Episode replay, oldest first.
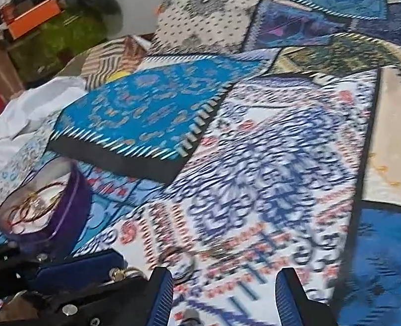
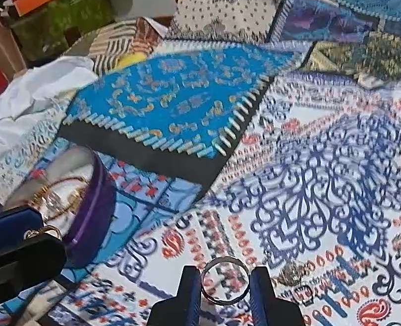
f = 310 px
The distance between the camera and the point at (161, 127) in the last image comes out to 29.8 centimetres.
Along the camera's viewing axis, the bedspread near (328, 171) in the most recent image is 16.2 centimetres out.
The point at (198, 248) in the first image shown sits 16.4 centimetres from the camera.
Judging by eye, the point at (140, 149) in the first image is 31.2 centimetres from the camera.
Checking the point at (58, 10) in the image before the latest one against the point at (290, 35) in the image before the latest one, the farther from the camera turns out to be the point at (58, 10) in the image before the latest one.
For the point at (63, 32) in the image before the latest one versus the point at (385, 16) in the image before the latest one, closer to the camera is the point at (385, 16) in the image before the latest one.
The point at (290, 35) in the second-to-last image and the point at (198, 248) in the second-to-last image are 55.6 centimetres apart.
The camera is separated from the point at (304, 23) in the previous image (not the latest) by 57.4 centimetres.
